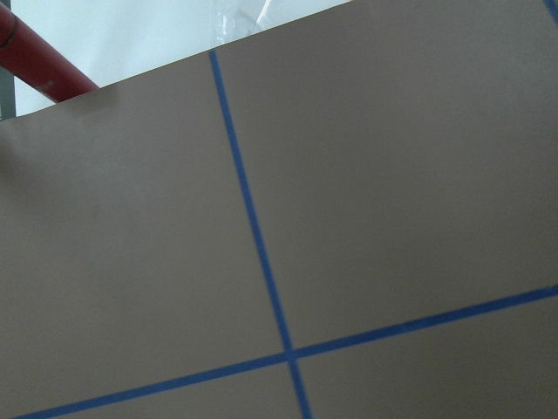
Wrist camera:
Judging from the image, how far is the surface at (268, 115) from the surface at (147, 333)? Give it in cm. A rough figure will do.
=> 29
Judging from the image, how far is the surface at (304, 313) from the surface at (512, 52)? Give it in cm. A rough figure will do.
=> 37
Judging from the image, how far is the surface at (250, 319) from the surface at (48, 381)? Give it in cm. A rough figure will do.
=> 25
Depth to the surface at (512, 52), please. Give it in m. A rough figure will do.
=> 0.45
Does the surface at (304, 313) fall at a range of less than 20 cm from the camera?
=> no
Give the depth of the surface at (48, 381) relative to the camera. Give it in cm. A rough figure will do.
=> 46
